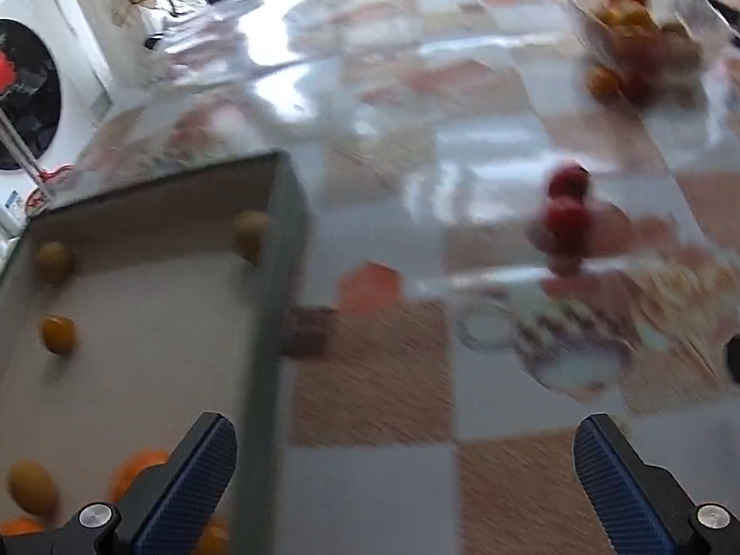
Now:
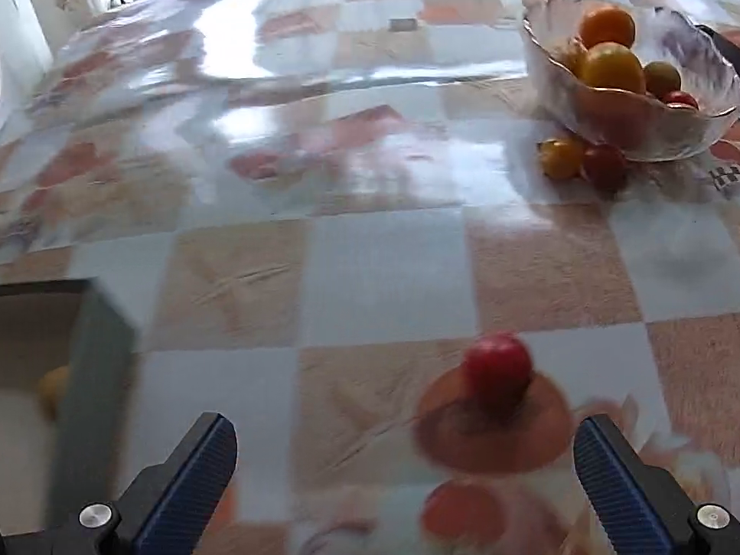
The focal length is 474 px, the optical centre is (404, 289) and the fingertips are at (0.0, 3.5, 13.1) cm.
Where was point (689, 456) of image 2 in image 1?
[718, 250]
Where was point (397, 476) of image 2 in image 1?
[520, 262]
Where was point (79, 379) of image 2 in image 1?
[283, 212]
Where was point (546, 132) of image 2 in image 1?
[591, 69]
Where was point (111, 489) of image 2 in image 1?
[294, 300]
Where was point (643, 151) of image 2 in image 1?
[659, 76]
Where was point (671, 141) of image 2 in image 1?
[679, 67]
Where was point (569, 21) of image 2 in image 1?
out of view
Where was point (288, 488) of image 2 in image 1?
[442, 276]
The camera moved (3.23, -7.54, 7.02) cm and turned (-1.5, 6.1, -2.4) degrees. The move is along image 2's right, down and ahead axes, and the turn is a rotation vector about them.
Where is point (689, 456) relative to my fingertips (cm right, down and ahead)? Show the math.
Same point in image 1: (718, 250)
Lens distortion: too large to triangulate
Depth ≈ 13.7 cm
Right of the camera ≈ 10.0 cm
Down from the camera ≈ 5.9 cm
From the fingertips = (right, down, depth) − fingertips = (10.0, 5.9, 13.7) − (0.0, 3.5, 13.1) = (10.0, 2.4, 0.6) cm
Would closing now pinch that exact spot? no
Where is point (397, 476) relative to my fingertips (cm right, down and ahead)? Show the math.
Same point in image 1: (520, 262)
Lens distortion: small
Without the rotation = (520, 262) rotated by (1.5, -6.1, 2.4) degrees = (469, 254)
Parallax in y = 254 − 476 = -222 px
Pixels from centre = 254 − 289 = -35 px
Depth = (focal length × move down − pixels from centre × move ahead) ÷ parallax = (474 × (-7.54) − (-35) × 7.02) ÷ (-222) = (-3573.96 − (-245.7)) ÷ (-222) = -3328.26 ÷ (-222) = 15.0 cm
Right of the camera ≈ -0.2 cm
Down from the camera ≈ 6.3 cm
From the fingertips = (right, down, depth) − fingertips = (-0.2, 6.3, 15.0) − (0.0, 3.5, 13.1) = (-0.2, 2.8, 1.9) cm
Would closing now pinch that exact spot? no
